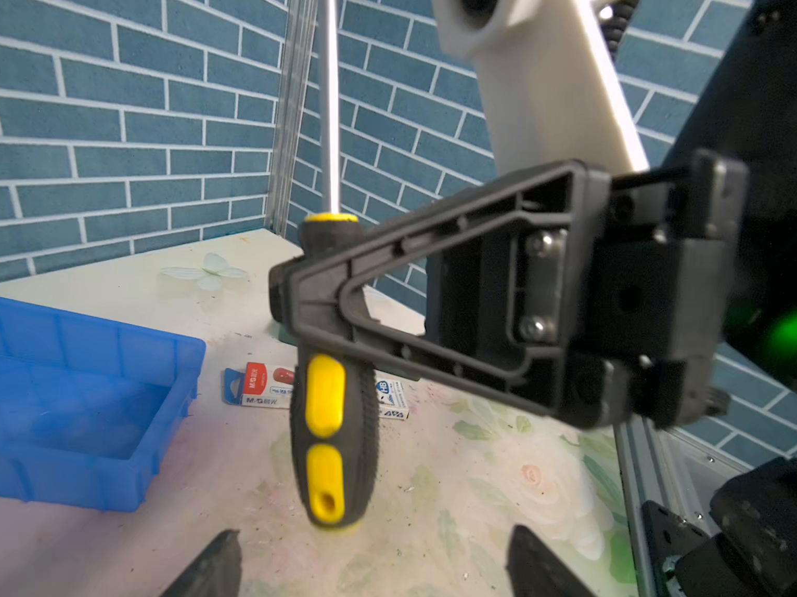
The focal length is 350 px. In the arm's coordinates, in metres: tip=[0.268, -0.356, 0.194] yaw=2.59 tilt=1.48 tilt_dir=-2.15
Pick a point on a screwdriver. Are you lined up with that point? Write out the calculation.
Screwdriver: at (334, 494)
Where the gripper would land if it went straight down: (376, 524)
Offset right in the image ≈ -0.014 m
Offset up in the image ≈ 0.001 m
Image right, in the arm's axes = (cos(yaw), sin(yaw)) = (cos(2.59), sin(2.59)) = (-0.852, 0.524)
Image up, in the arm's axes = (-sin(yaw), cos(yaw)) = (-0.524, -0.852)
Move = offset right * image right + offset up * image up = -0.014 * (-0.852, 0.524) + 0.001 * (-0.524, -0.852) = (0.011, -0.008) m
Target = tip + move = (0.268, -0.356) + (0.011, -0.008) = (0.279, -0.364) m
Length of the move = sqrt(0.011^2 + (-0.008)^2) = 0.014 m
Lined up (within 0.02 m)? 0.014 < 0.02, so yes
